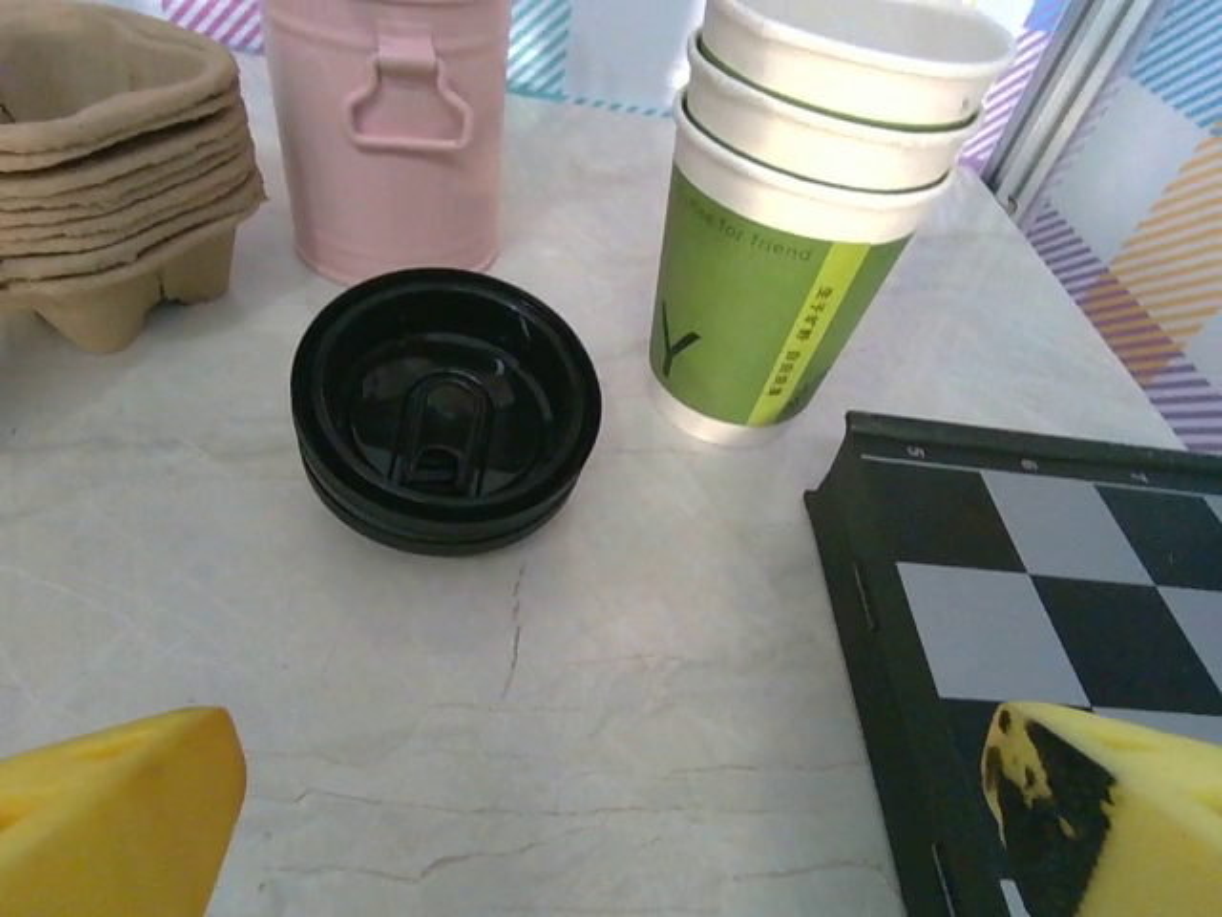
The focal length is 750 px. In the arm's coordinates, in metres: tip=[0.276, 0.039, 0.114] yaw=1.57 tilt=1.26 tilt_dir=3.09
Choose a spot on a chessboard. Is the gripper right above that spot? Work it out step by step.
Chessboard: pixel (1003, 564)
Going straight down, the gripper lands: below the picture
Gap right in the picture: about 0.122 m
Gap up in the picture: about 0.089 m
Picture right, in the arm's axes = (cos(yaw), sin(yaw)) = (cos(1.57), sin(1.57)) = (0.001, 1.000)
Picture up, in the arm's axes = (-sin(yaw), cos(yaw)) = (-1.000, 0.001)
Move = gap right * picture right + gap up * picture up = 0.122 * (0.001, 1.000) + 0.089 * (-1.000, 0.001) = (-0.089, 0.122) m
Target = tip + move = (0.276, 0.039) + (-0.089, 0.122) = (0.187, 0.161) m
Distance to move = sqrt((-0.089)^2 + 0.122^2) = 0.151 m
Lined up (within 0.02 m)? 0.151 >= 0.02, so no
